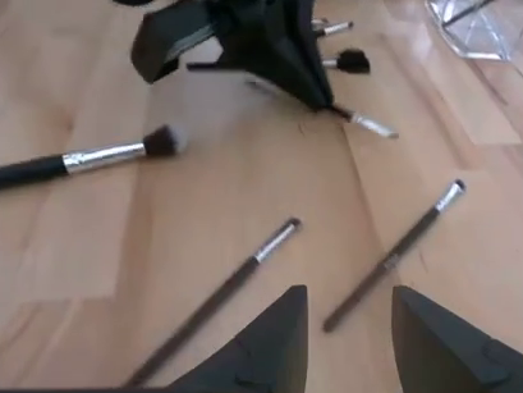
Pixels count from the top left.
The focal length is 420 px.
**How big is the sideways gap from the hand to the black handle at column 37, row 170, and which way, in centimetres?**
Roughly 17.0 centimeters to the left for the black handle at column 37, row 170.

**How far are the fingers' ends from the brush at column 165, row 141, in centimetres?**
19.8 centimeters.

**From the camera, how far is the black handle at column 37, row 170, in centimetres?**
23.8 centimeters, roughly.

